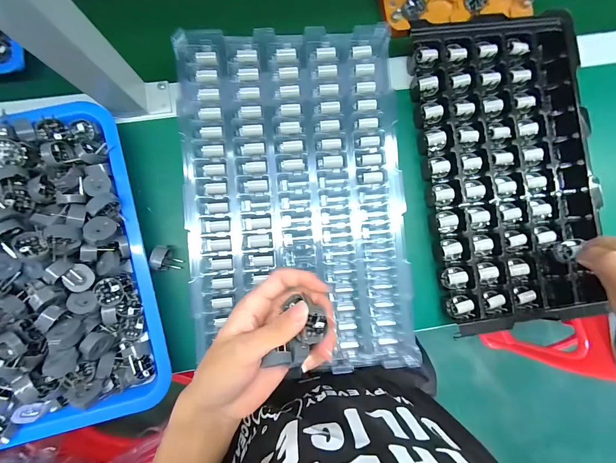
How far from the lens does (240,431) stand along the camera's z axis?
311mm

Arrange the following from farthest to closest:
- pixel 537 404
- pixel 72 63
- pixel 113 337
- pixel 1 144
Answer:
pixel 537 404
pixel 113 337
pixel 1 144
pixel 72 63

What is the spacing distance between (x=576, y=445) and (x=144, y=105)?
1.486 metres

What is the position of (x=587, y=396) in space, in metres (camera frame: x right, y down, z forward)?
(0.905, 0.536, 0.975)

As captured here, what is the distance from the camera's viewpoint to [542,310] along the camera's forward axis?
0.346 m

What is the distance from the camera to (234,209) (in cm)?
31.9

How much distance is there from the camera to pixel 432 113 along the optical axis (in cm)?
35.8

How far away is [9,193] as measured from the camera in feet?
0.922

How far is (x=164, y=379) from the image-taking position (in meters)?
0.316

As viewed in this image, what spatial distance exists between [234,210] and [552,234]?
0.372 m

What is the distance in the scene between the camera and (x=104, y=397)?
0.322 metres

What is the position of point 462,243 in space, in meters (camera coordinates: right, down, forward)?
(0.180, 0.014, 0.351)

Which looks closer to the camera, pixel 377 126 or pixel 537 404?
pixel 377 126

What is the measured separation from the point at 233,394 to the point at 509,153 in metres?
0.389

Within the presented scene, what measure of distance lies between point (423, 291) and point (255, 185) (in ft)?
0.787

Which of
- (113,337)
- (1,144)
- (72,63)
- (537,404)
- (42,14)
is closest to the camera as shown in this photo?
(42,14)

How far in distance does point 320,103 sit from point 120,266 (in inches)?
10.92

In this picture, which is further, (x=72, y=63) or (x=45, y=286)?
(x=45, y=286)

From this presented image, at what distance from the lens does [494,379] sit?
1.101 m

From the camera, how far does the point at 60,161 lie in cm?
29.8

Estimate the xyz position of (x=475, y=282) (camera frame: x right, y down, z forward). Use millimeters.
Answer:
(191, 58, 344)

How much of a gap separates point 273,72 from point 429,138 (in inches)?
7.63

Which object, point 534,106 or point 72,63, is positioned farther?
point 534,106
